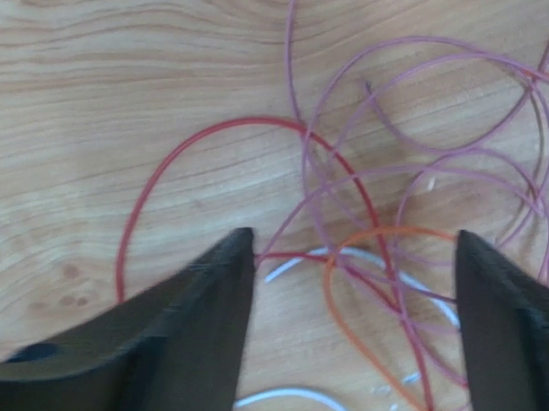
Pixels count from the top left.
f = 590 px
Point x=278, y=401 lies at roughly 211 mm from the camera.
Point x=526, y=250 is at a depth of 183 mm.
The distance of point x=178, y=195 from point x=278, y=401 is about 81 mm.
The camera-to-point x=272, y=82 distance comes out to 191 mm.
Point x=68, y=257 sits 218 mm from the camera.
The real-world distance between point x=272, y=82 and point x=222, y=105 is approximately 19 mm.
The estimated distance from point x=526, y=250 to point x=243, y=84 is 108 mm.
